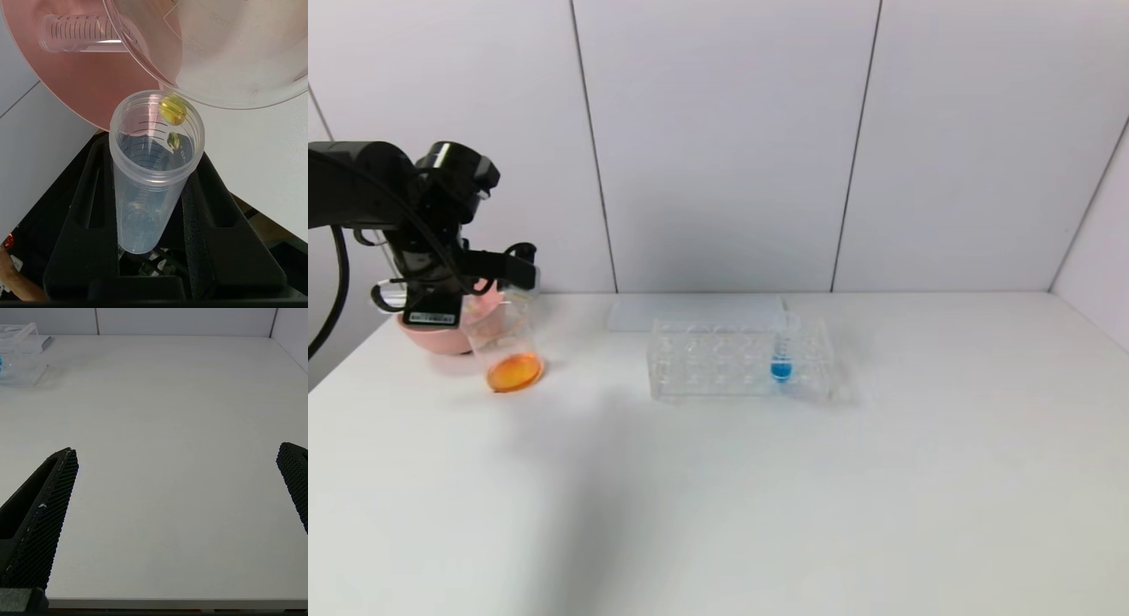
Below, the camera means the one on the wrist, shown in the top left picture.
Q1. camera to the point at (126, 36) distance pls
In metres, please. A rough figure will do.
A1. 0.11 metres

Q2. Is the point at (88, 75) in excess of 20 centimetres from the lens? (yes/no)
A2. yes

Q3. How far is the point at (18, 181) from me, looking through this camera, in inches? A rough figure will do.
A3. 20 inches

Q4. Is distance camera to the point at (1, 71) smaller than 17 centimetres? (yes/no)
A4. no

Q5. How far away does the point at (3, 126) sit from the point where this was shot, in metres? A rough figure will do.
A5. 0.38 metres

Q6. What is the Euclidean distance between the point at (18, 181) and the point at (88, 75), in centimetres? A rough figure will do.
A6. 35 centimetres

